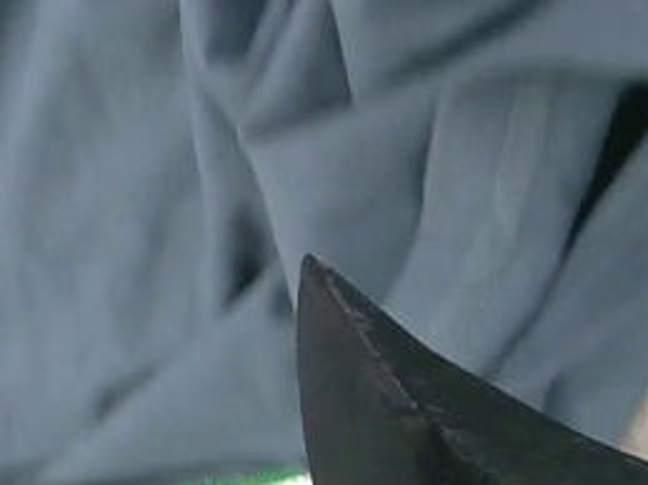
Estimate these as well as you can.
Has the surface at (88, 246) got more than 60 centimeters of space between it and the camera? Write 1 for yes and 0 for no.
0

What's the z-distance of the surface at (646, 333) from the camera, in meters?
0.24 meters

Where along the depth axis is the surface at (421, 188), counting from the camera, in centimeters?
22 centimeters

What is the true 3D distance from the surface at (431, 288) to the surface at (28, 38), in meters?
0.14 meters

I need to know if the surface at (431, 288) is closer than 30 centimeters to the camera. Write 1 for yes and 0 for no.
1

